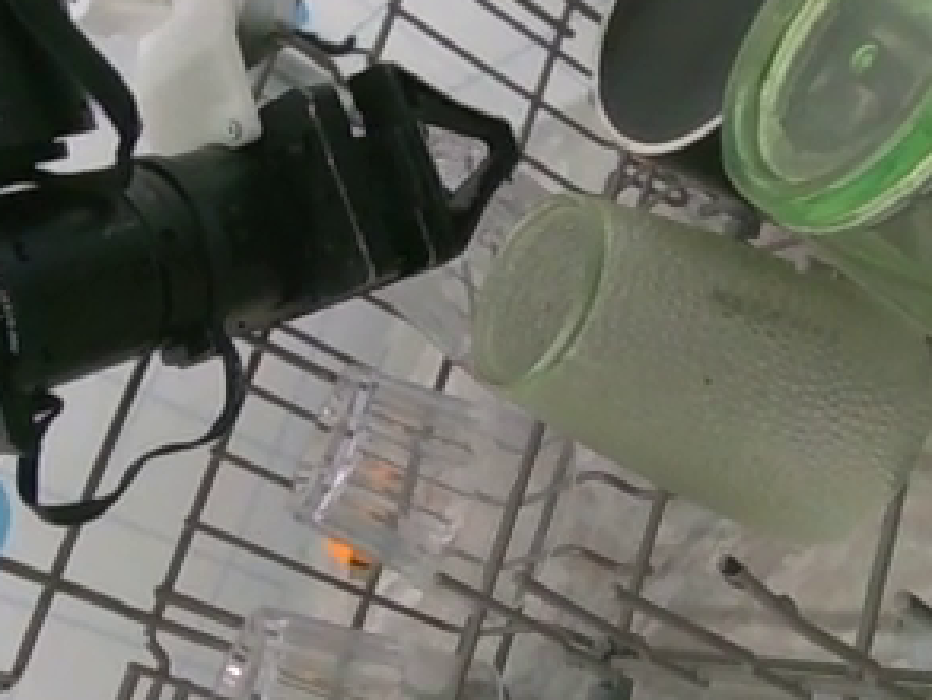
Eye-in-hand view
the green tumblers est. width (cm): 6.8
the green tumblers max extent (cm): 13.1
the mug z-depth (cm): 35.7
